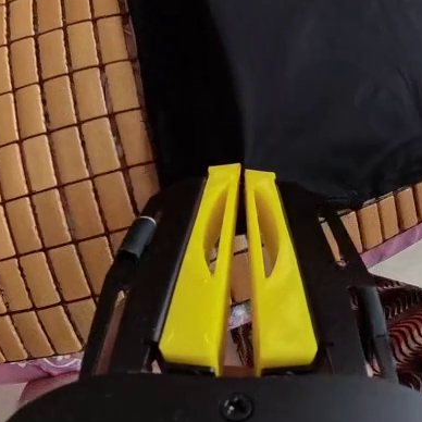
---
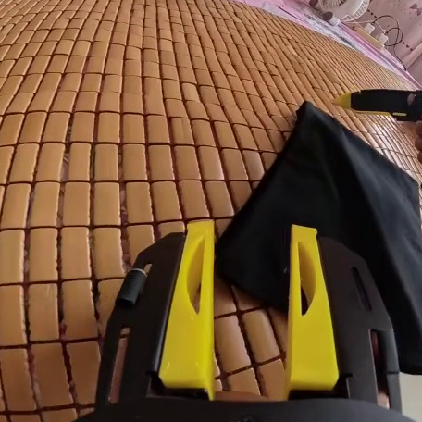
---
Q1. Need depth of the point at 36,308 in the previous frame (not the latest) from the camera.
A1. Looking through the camera, the point at 36,308 in the previous frame (not the latest) is about 8.3 in away.

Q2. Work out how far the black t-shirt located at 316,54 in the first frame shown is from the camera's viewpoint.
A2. Looking through the camera, the black t-shirt located at 316,54 in the first frame shown is about 9.2 in away.

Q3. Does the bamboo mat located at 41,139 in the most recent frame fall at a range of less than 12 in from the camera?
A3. yes

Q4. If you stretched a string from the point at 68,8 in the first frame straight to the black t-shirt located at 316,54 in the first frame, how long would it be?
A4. The estimated distance from the black t-shirt located at 316,54 in the first frame to the point at 68,8 in the first frame is 8.5 in.

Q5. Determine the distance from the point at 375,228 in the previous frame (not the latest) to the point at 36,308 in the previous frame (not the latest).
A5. The point at 375,228 in the previous frame (not the latest) and the point at 36,308 in the previous frame (not the latest) are 11.4 in apart.

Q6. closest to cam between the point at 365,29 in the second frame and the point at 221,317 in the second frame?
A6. Measured from the camera, the closer of the point at 365,29 in the second frame and the point at 221,317 in the second frame is the point at 221,317 in the second frame.

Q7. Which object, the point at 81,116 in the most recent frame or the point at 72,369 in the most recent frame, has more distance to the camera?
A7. From the camera's viewpoint, the farther of the point at 81,116 in the most recent frame and the point at 72,369 in the most recent frame is the point at 81,116 in the most recent frame.

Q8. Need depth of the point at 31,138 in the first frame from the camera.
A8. The camera sees the point at 31,138 in the first frame at a depth of 8.0 in.

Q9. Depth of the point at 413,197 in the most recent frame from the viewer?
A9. Looking through the camera, the point at 413,197 in the most recent frame is about 13.0 in away.

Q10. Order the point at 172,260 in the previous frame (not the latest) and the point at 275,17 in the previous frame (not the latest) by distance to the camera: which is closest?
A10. Between the point at 172,260 in the previous frame (not the latest) and the point at 275,17 in the previous frame (not the latest), the one more in the foreground is the point at 172,260 in the previous frame (not the latest).

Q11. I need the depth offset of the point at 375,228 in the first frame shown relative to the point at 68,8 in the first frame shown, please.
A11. Along the optical axis, the point at 375,228 in the first frame shown is offset behind the point at 68,8 in the first frame shown by 2.1 in.

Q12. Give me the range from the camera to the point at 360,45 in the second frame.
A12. The scene depth at the point at 360,45 in the second frame is 34.8 in.

